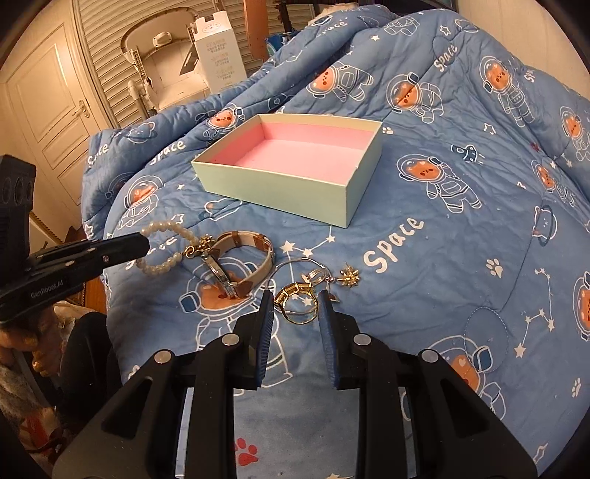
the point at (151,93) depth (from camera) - 85.2 cm
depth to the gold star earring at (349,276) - 17.4 cm
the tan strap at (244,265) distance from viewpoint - 19.7 cm
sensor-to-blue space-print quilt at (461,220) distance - 18.4 cm
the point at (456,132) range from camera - 27.5 cm
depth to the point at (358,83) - 30.4 cm
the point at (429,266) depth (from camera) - 16.4 cm
